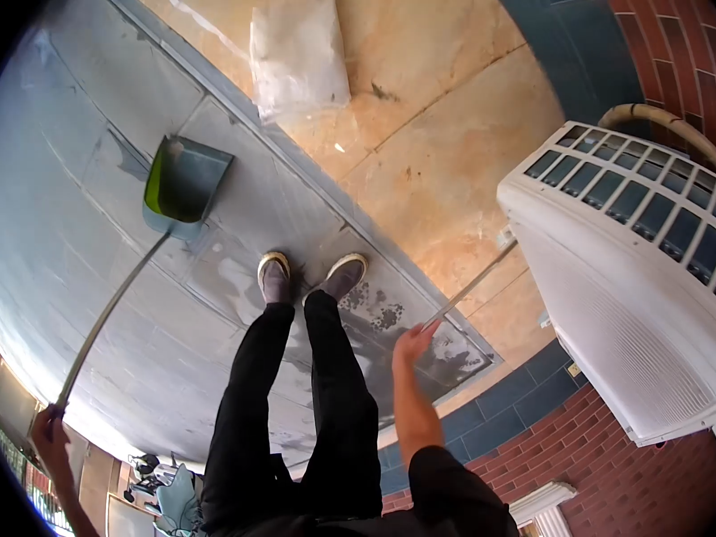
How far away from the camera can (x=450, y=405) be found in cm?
154.3

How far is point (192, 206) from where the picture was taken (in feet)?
2.266

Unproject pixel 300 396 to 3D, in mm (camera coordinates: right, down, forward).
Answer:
(-309, 667, 1301)

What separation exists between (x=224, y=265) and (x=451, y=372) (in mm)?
1230

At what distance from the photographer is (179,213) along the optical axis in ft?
2.266

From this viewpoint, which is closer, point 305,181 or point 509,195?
point 509,195

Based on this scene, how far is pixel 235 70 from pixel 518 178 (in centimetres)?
74.1

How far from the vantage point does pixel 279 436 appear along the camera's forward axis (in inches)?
61.36

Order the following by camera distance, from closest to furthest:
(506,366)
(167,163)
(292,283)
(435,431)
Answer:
(435,431) → (167,163) → (292,283) → (506,366)

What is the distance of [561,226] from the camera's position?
389 millimetres

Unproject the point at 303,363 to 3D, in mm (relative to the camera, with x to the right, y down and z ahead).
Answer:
(-247, 420, 1150)

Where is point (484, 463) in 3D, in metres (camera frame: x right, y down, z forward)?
(0.700, 1.140, 1.157)

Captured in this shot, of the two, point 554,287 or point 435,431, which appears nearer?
point 435,431

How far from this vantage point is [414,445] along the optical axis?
1.361 ft

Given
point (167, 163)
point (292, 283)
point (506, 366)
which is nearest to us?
point (167, 163)

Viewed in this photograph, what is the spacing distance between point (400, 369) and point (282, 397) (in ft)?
3.243

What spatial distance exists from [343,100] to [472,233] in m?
0.597

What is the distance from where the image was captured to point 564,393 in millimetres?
1133

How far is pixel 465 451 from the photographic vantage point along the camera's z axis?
137.5cm

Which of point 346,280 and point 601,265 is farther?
point 346,280

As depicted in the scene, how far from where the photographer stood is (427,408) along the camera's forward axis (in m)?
0.493

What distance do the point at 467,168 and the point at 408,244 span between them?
0.310 meters

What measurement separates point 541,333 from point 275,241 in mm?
1460
